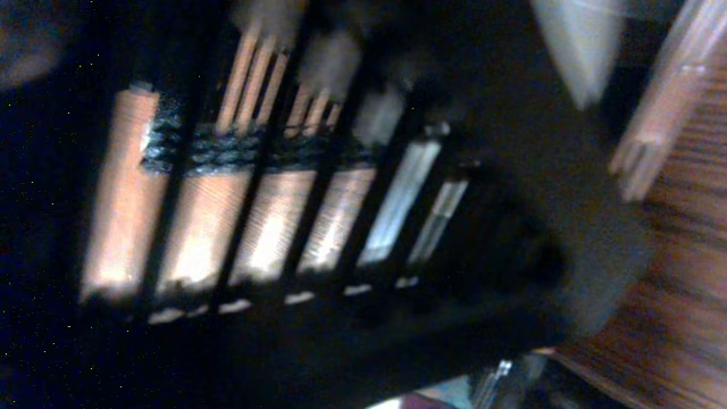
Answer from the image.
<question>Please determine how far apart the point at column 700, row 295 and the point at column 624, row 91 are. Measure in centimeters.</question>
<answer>around 4.6 cm</answer>
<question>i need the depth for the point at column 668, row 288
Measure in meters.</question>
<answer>around 0.077 m</answer>
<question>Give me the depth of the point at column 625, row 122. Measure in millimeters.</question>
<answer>around 82 mm</answer>
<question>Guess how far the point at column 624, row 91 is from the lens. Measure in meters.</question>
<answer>around 0.082 m</answer>
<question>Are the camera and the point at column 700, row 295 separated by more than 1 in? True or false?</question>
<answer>true</answer>
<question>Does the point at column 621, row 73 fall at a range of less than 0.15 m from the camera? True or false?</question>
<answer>true</answer>
